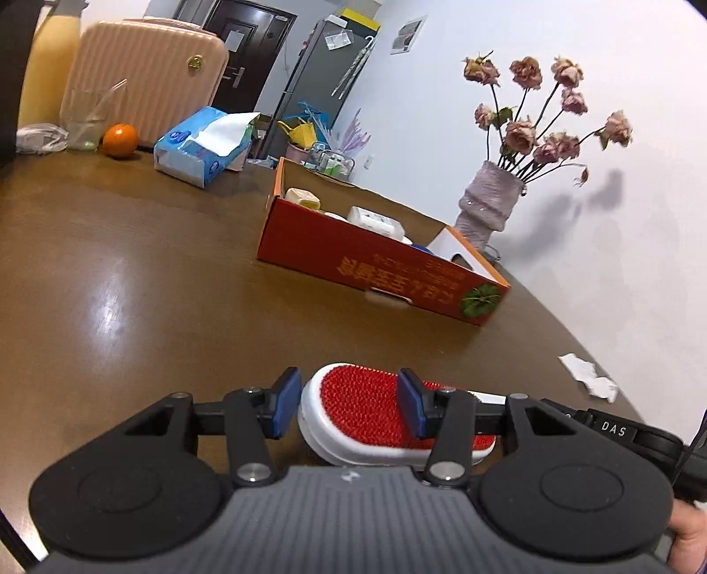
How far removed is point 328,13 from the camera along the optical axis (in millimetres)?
3372

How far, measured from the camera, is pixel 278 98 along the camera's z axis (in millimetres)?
4033

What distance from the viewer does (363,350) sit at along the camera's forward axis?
0.286 meters

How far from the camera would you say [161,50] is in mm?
372

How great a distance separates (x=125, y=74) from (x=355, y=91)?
271.3cm

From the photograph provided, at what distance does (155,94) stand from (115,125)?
91 mm

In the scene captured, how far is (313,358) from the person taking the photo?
0.250m

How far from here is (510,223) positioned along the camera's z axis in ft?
3.071

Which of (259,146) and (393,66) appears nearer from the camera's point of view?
(393,66)

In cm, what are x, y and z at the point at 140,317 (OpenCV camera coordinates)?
(-15.0, 1.6, 20.0)

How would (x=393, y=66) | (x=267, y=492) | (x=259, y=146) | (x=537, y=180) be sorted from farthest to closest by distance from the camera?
(x=259, y=146) → (x=393, y=66) → (x=537, y=180) → (x=267, y=492)

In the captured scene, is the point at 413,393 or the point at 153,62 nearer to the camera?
the point at 413,393

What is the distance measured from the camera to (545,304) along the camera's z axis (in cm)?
77.9

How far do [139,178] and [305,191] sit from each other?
0.261 m

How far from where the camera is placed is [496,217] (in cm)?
74.3

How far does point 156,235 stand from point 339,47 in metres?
3.103

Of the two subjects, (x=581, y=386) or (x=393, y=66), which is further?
(x=393, y=66)

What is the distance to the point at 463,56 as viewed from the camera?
1.277 metres

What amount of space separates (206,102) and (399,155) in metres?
1.389

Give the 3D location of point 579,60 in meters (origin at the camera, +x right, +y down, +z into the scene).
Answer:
(0.751, -0.773, 0.681)

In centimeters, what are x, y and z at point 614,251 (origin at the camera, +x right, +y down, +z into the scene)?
(63.6, -10.5, 60.7)

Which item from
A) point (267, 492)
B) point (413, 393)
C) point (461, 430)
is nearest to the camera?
point (267, 492)

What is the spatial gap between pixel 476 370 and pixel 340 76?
313.7cm
